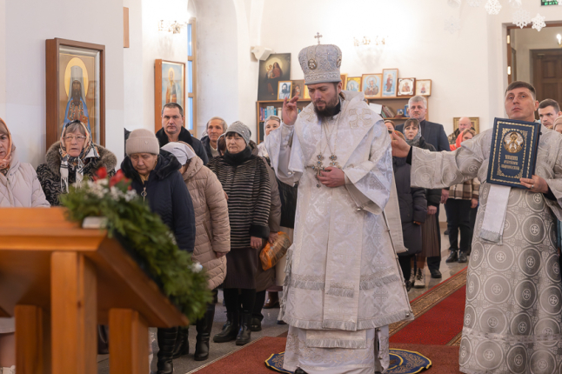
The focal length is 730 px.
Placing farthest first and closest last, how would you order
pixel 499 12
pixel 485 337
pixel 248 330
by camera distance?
pixel 499 12 > pixel 248 330 > pixel 485 337

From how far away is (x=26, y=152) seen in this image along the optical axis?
4852mm

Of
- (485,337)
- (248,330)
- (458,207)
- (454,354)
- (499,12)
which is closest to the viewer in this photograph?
(485,337)

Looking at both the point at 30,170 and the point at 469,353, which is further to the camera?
the point at 30,170

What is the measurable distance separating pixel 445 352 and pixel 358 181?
1353 millimetres

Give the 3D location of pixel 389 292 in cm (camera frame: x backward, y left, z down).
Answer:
(-399, -60, 58)

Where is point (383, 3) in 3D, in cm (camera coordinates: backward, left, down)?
(-1388, -195, -350)

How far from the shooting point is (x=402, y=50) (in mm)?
13800

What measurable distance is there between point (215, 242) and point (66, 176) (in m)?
1.06

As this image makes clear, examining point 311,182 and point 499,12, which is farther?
point 499,12

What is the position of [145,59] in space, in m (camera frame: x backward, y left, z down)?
(-11.16, 2.07, -1.95)

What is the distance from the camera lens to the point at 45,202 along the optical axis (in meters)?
4.50

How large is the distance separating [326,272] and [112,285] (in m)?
2.39

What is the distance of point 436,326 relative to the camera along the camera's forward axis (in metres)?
5.96

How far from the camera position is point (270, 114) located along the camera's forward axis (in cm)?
1439

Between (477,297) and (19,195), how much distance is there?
2.69 metres

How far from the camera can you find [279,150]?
13.6 ft

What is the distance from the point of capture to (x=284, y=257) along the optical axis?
597 cm

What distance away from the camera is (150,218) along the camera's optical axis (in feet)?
5.30

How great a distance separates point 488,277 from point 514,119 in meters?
0.86

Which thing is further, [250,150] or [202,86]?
[202,86]

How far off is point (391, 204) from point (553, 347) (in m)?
1.82

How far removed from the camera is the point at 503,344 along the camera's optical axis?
3695 millimetres
